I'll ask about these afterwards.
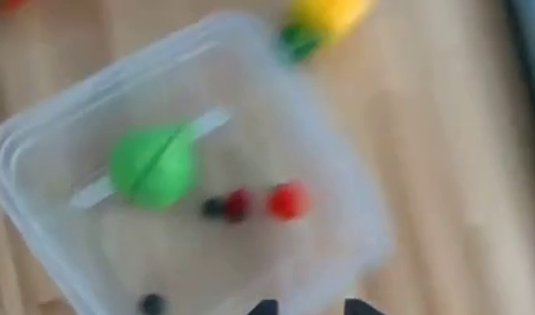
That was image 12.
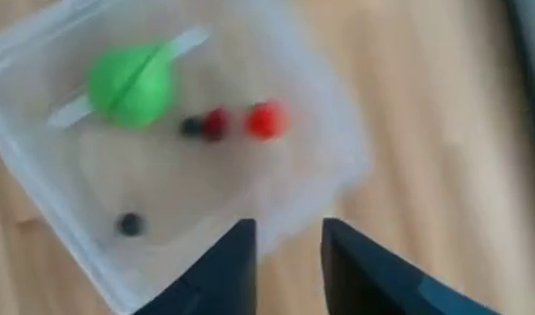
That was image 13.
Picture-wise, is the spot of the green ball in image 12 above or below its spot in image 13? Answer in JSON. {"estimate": "below"}
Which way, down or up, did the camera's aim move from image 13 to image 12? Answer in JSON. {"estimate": "up"}
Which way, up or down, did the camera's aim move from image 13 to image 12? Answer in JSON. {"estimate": "up"}
